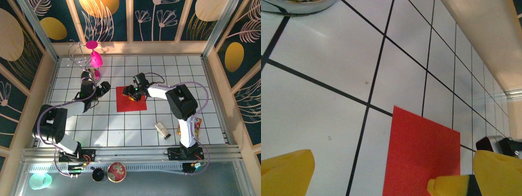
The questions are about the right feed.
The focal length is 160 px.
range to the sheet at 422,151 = 23.5 centimetres
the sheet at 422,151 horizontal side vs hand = Right
